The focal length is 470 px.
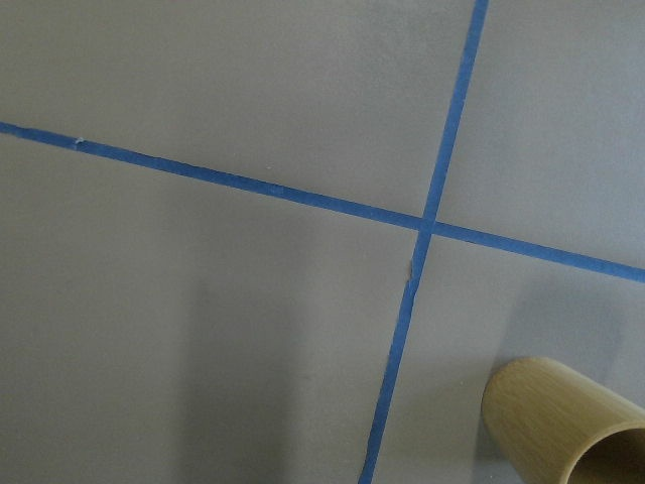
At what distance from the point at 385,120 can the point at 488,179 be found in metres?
0.092

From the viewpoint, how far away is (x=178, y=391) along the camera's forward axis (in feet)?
1.226

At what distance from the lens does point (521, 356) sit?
363 millimetres

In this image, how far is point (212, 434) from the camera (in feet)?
1.224

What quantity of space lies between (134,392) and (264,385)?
10.6cm

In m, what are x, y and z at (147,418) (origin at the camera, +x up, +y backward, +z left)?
(-0.144, -0.375, 0.142)

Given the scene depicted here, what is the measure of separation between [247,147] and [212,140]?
0.094 ft

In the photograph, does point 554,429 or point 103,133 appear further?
point 103,133

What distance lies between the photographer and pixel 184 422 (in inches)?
14.71

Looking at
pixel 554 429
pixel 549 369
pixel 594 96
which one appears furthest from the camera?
pixel 594 96

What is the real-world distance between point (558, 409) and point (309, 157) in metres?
0.241

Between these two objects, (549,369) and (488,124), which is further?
(488,124)

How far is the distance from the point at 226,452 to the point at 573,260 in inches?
12.28

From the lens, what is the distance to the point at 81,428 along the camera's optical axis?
377 millimetres

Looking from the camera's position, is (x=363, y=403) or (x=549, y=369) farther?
(x=363, y=403)

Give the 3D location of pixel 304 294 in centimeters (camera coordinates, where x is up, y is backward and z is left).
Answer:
(-4.3, -36.8, 1.5)

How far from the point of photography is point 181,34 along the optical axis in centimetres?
36.8

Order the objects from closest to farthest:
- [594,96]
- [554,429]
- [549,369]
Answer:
[554,429] < [549,369] < [594,96]

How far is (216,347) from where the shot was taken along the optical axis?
372mm

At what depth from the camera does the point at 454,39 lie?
360 millimetres

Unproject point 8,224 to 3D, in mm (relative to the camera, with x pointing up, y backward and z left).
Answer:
(13, -377, 256)

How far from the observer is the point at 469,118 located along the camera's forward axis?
14.19 inches

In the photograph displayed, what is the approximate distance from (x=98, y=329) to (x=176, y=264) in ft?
0.272
